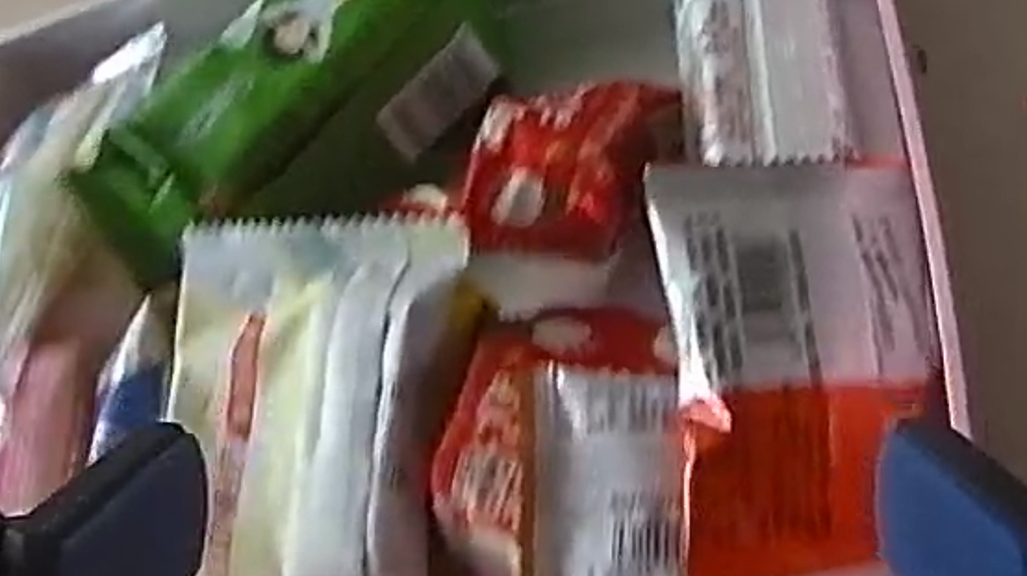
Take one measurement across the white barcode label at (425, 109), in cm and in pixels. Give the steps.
True size ≈ 3.3 cm
Edges: (389, 146), (486, 49)
Size in pixels = sqrt((486 - 389)^2 + (146 - 49)^2) = 137 px
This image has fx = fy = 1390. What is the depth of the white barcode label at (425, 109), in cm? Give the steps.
Depth = focal length * true size / size in pixels = 1390 * 3.3 / 137 = 33.5 cm
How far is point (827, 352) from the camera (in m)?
0.221
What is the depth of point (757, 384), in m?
0.217
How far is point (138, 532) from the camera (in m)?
0.108
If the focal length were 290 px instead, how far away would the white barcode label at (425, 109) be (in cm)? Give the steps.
Depth = focal length * true size / size in pixels = 290 * 3.3 / 137 = 7.0 cm
